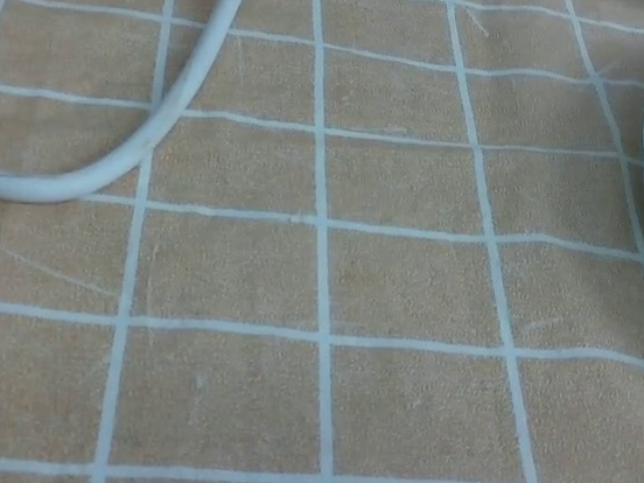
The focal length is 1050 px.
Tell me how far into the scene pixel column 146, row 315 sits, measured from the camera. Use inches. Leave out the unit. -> 9.9
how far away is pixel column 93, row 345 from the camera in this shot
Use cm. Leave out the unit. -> 24.3
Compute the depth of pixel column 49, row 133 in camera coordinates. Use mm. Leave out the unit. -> 286
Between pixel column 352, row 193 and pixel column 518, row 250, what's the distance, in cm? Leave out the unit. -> 4.8
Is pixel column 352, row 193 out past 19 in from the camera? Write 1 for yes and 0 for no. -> 0
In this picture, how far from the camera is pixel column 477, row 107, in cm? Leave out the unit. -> 32.7
